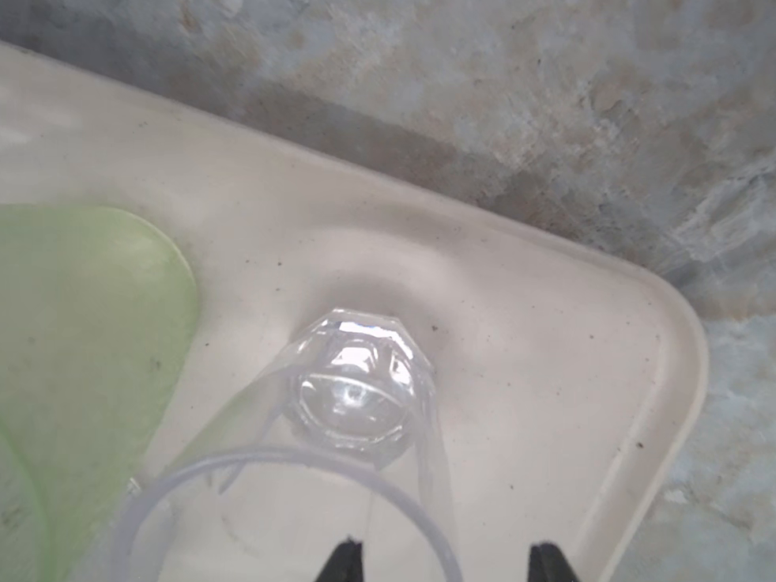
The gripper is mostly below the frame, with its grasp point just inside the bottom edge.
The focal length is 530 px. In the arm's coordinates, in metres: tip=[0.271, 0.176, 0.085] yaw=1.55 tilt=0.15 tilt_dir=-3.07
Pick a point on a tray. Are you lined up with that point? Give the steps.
Tray: pixel (591, 371)
Where the gripper would land: (445, 370)
Gap right in the image ≈ 0.044 m
Gap up in the image ≈ 0.000 m
Image right, in the arm's axes = (cos(yaw), sin(yaw)) = (cos(1.55), sin(1.55)) = (0.021, 1.000)
Image up, in the arm's axes = (-sin(yaw), cos(yaw)) = (-1.000, 0.021)
Move = gap right × image right + gap up × image up = 0.044 × (0.021, 1.000) + 0.000 × (-1.000, 0.021) = (0.001, 0.044) m
New position = tip + move = (0.271, 0.176) + (0.001, 0.044) = (0.272, 0.220) m
Length of the move = √(0.001² + 0.044²) = 0.044 m
Lined up (within 0.02 m)? 0.044 ≥ 0.02, so no
